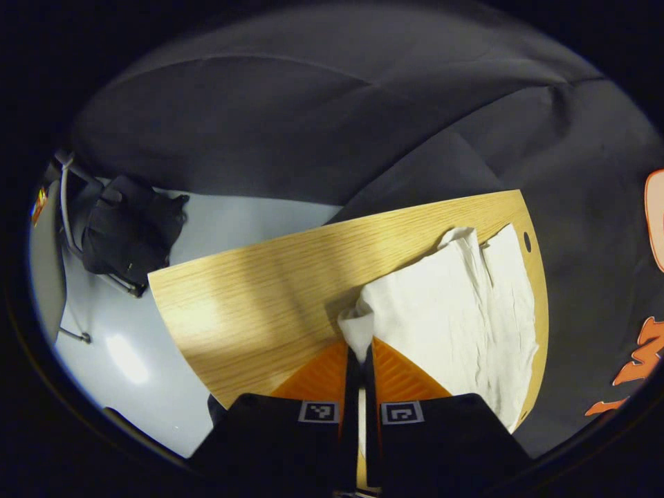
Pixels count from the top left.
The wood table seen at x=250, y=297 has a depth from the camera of 0.122 metres.
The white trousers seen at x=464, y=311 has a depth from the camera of 0.192 metres.
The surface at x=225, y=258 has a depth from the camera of 0.121 metres.
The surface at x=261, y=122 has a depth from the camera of 0.392 metres.
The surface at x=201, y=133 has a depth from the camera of 0.378 metres.
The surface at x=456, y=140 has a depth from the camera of 0.461 metres.
